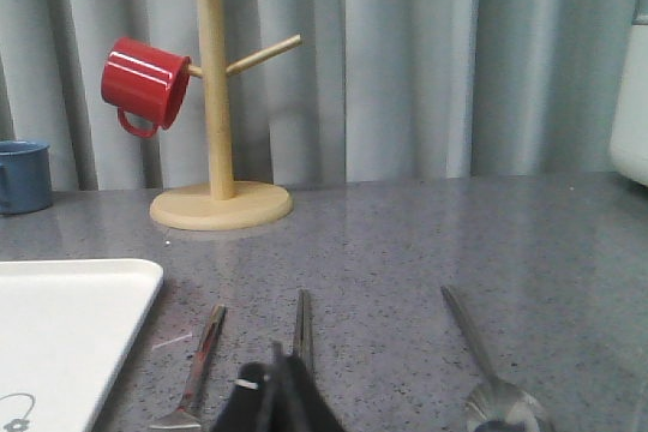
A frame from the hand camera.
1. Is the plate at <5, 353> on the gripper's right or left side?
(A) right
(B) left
B
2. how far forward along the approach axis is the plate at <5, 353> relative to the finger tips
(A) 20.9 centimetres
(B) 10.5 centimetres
A
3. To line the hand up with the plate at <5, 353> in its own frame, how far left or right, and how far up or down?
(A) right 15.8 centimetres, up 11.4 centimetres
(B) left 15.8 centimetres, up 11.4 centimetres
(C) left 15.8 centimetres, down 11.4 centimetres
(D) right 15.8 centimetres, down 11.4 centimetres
C
